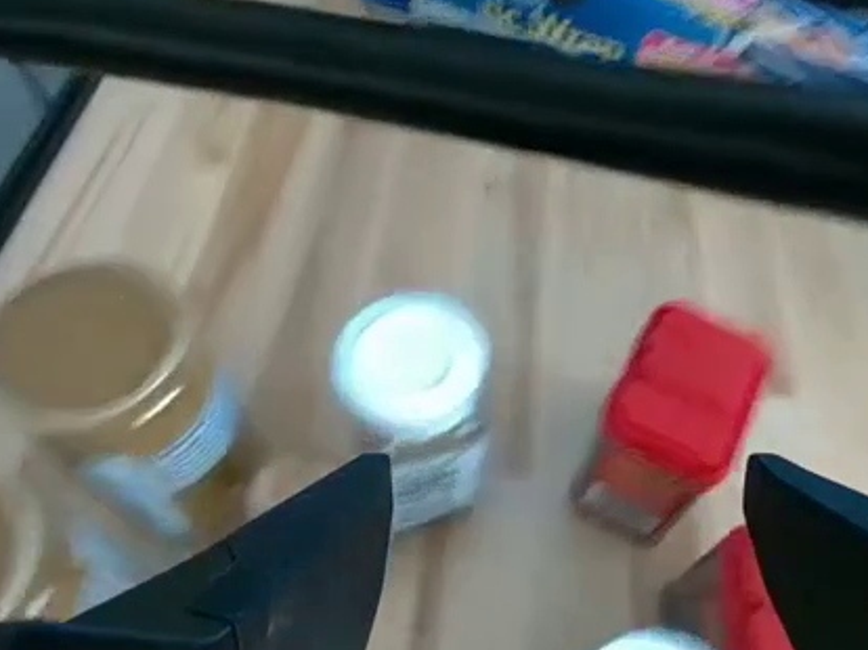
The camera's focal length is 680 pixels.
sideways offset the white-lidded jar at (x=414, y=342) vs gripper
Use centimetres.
The left-right offset of the white-lidded jar at (x=414, y=342) with respect to the end effector is 3.9 cm left.
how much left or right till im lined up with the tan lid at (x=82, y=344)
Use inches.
The side-to-side move that centers the gripper on the tan lid at (x=82, y=344) is 5.2 in left.
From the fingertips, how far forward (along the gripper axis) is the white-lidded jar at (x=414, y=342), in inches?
For the fingertips to be even with the white-lidded jar at (x=414, y=342), the arm must advance 3.9 in.
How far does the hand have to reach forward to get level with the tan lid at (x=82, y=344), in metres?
For the fingertips to be even with the tan lid at (x=82, y=344), the arm must advance 0.087 m.
